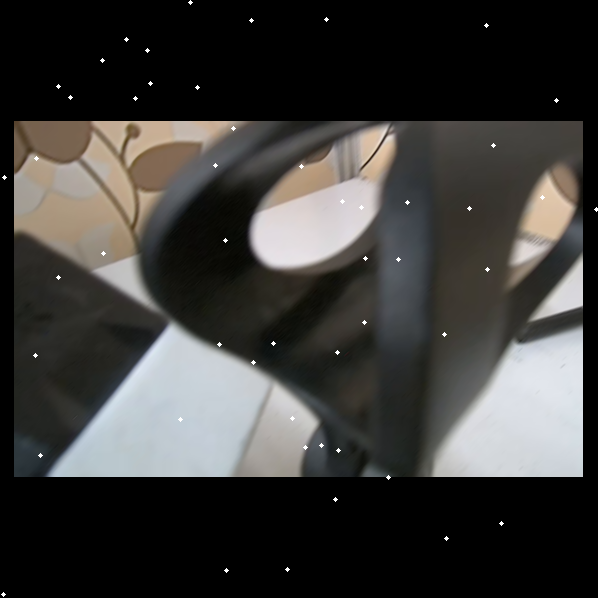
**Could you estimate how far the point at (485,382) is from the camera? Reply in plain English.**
5.9 centimeters.

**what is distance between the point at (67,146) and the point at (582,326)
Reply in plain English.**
Estimated: 63.0 centimeters.

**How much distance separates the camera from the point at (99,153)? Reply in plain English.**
The point at (99,153) sits about 58.1 centimeters away.

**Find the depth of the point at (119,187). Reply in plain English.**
It's about 60.5 centimeters away.

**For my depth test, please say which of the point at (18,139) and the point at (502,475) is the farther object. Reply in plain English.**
The point at (18,139) sits farther back.

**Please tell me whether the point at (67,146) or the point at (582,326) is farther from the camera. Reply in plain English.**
That's the point at (67,146).

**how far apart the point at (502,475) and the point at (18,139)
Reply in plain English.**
About 61.4 centimeters.

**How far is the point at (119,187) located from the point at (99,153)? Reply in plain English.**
About 4.3 centimeters.

